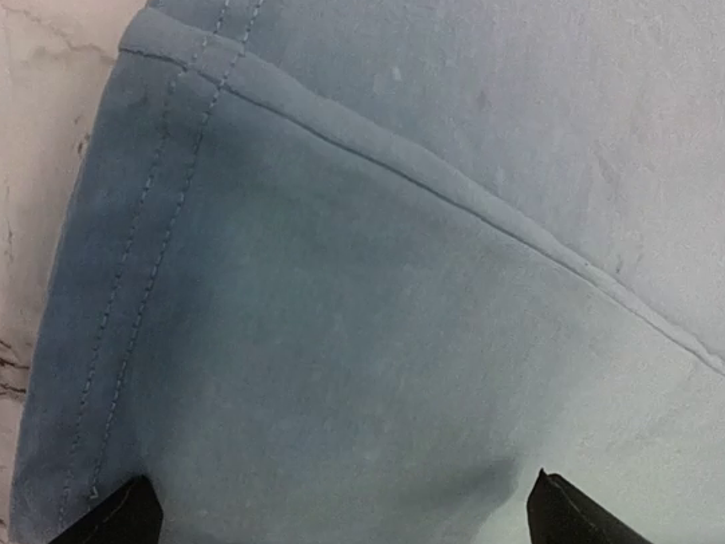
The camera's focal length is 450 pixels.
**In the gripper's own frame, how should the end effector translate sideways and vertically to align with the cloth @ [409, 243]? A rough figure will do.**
0.01 metres right; 0.05 metres up.

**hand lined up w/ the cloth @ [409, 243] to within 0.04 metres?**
No.

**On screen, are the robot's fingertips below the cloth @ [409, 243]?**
Yes.

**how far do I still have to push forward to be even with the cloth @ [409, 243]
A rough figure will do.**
~0.03 metres.

